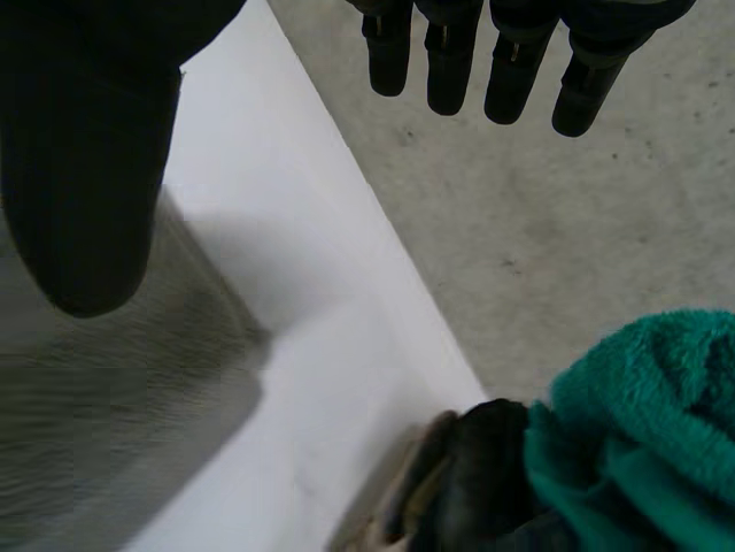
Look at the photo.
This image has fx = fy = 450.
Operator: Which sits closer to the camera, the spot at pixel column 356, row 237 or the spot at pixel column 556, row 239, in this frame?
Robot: spot at pixel column 356, row 237
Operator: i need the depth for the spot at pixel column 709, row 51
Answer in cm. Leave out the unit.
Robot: 45.0
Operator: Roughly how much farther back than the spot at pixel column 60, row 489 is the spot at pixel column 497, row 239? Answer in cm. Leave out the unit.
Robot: 41.4
